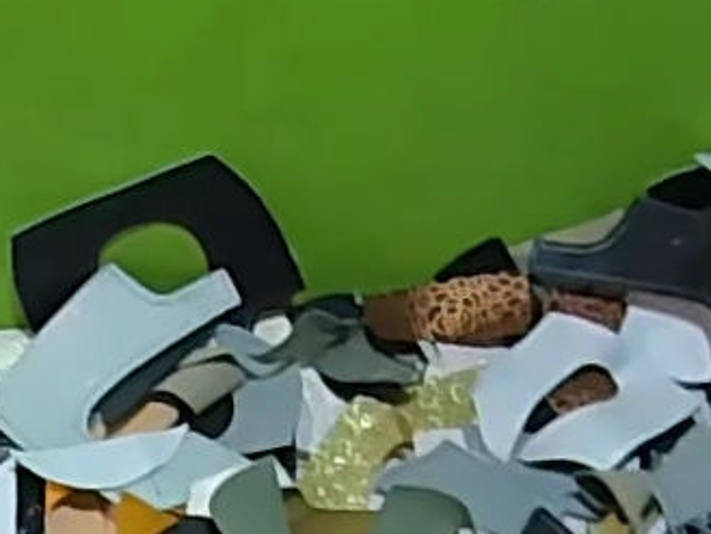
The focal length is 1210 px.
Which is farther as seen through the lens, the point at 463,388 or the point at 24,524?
the point at 463,388

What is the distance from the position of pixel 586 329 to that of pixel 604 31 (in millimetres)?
203

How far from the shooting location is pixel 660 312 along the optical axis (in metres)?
0.839

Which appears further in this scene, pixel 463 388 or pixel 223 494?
pixel 463 388

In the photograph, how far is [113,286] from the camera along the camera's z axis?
0.784 metres

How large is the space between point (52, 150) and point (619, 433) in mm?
395

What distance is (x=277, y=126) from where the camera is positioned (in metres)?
0.743

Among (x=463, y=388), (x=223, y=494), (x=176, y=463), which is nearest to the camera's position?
(x=223, y=494)

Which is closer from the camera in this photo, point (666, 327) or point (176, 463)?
point (176, 463)

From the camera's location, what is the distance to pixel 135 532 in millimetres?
677

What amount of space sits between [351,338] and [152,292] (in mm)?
140

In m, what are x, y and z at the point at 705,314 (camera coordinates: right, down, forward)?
(0.219, 0.032, 0.821)

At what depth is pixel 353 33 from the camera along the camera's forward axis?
727 mm

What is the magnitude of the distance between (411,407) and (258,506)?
0.188 metres

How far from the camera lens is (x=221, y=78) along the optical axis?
2.378ft

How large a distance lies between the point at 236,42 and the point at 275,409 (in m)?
0.240

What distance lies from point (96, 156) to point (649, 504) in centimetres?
38.2

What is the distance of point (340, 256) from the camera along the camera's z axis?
2.655 ft

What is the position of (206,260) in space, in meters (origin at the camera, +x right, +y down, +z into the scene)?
(-0.100, -0.004, 0.805)

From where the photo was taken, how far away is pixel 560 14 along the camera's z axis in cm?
71.3

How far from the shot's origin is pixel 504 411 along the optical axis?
0.805m

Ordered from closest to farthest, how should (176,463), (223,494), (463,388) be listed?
1. (223,494)
2. (176,463)
3. (463,388)

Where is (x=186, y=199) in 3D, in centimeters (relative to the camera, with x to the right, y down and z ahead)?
(-10.6, -4.2, 75.8)
